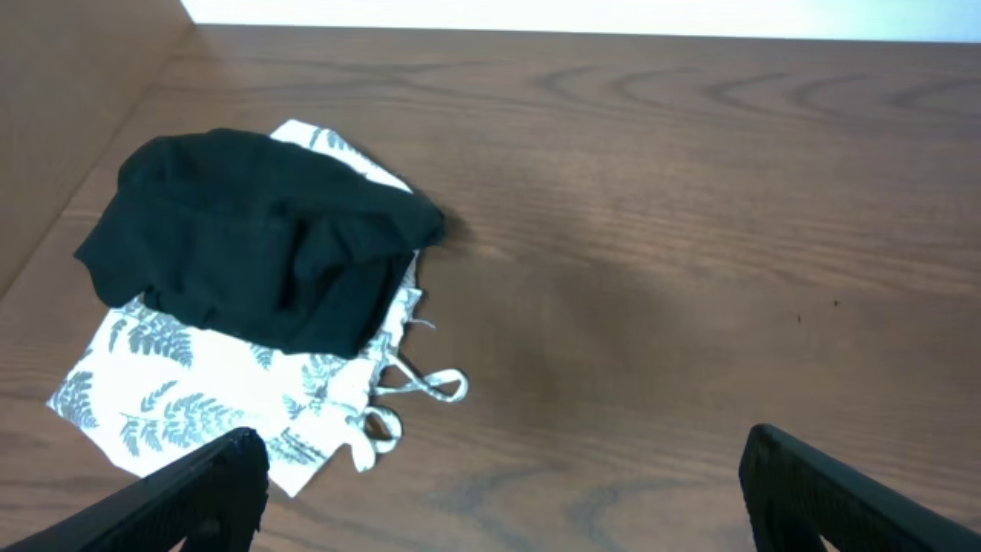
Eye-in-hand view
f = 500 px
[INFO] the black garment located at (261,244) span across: 15.1 cm
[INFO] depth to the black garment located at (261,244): 33.5 cm
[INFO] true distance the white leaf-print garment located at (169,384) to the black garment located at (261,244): 13.2 cm
